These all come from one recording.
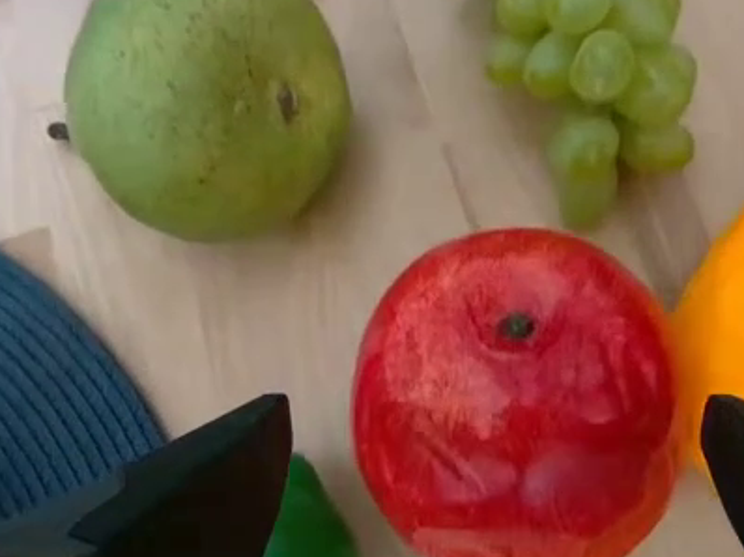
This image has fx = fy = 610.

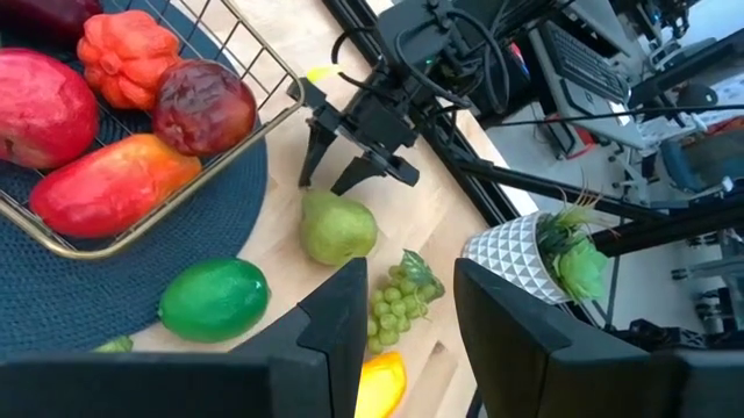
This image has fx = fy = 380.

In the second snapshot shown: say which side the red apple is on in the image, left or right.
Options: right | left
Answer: left
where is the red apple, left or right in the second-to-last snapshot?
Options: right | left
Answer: right
